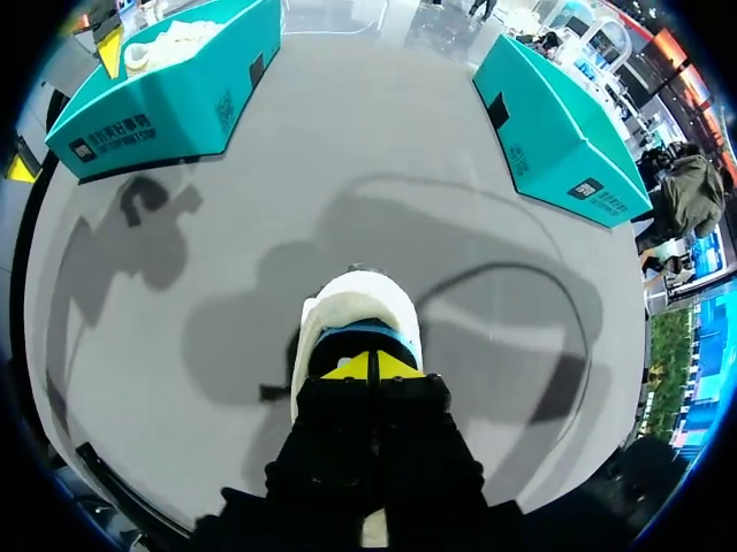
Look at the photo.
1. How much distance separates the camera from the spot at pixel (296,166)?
around 245 mm
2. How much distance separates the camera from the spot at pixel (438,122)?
around 307 mm
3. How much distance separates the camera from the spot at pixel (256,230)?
around 220 mm
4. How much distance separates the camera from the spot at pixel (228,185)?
around 224 mm
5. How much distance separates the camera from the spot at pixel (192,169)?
around 219 mm
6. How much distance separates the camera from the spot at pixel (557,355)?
around 255 mm
